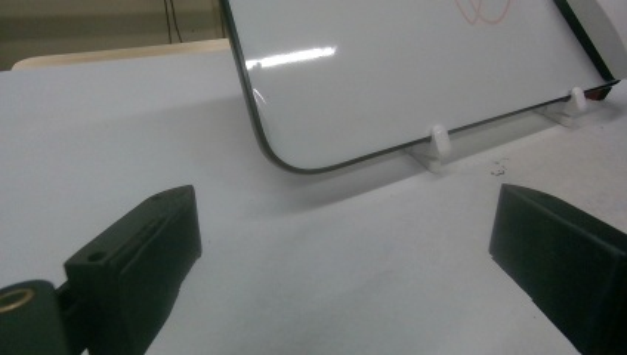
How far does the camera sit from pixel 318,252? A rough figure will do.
0.19 m
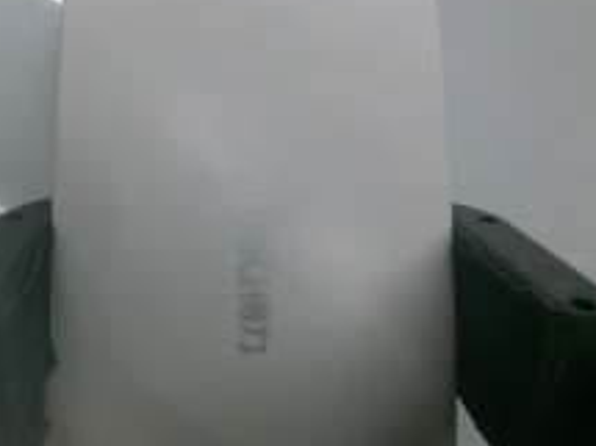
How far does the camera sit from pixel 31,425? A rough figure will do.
0.08 m
